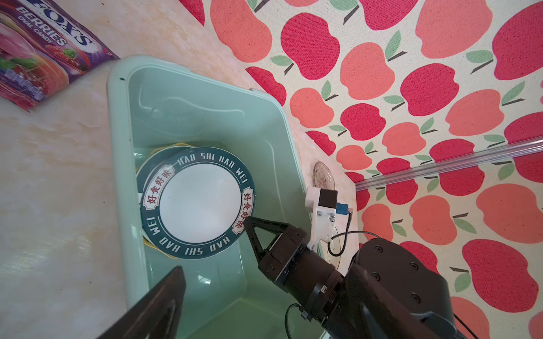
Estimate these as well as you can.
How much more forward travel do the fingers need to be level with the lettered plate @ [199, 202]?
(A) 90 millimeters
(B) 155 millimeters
B
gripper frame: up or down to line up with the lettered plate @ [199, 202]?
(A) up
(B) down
B
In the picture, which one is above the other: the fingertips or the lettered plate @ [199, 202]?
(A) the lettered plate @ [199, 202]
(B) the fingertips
A
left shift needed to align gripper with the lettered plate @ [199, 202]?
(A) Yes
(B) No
A
